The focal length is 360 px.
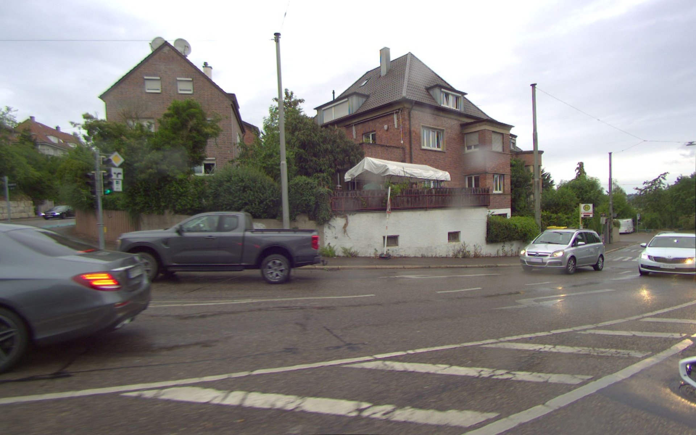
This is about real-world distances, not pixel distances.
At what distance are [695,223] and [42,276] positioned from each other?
279ft

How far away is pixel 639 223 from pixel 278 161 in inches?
3365

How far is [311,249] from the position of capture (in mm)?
9413

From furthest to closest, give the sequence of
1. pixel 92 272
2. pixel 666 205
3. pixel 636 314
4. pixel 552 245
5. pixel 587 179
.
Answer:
pixel 666 205
pixel 587 179
pixel 552 245
pixel 636 314
pixel 92 272

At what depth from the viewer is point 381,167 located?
16234mm

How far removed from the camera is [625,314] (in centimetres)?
650

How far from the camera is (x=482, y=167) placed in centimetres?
2433

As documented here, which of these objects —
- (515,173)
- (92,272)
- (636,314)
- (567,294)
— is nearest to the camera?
(92,272)

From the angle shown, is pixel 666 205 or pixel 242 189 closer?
pixel 242 189

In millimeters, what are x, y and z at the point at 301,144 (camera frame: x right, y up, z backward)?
(-2530, 3779, -18436)

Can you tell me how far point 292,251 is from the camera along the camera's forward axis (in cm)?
957

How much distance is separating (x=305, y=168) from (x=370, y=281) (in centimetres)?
656

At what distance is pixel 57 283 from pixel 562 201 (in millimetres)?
35217

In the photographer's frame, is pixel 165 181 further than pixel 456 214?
No

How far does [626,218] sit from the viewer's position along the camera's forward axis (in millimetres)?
73397

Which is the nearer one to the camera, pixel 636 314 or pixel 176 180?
pixel 636 314

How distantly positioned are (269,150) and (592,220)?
3107 centimetres

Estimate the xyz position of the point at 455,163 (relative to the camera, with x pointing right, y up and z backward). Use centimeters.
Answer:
(742, 387, -2524)

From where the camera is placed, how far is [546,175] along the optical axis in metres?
43.9

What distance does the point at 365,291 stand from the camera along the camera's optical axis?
51.6 feet

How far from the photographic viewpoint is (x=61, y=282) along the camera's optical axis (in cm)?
367

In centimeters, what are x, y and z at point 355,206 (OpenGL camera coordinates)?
(20, 56, -1559)

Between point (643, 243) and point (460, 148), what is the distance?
44.2ft
